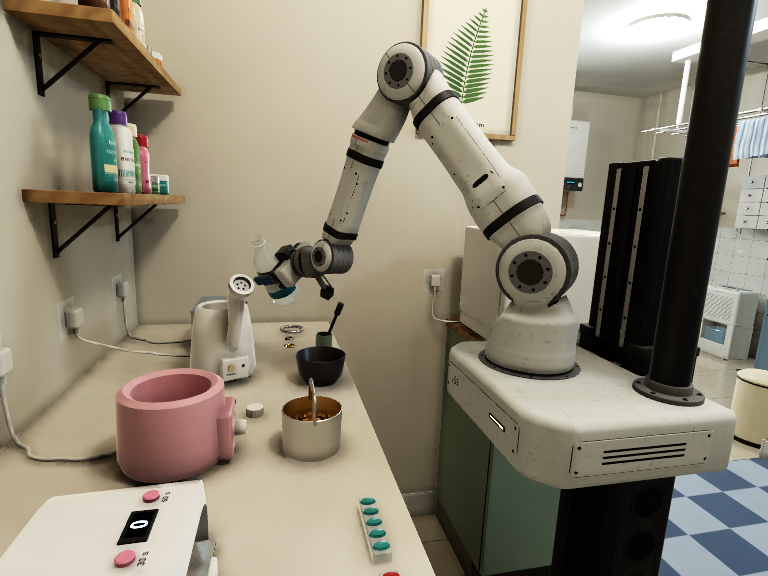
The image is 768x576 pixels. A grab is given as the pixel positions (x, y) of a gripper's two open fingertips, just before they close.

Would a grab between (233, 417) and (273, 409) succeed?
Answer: Yes

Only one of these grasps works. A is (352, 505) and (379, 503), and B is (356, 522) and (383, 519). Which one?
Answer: B

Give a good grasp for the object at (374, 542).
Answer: [[355, 533], [390, 528]]

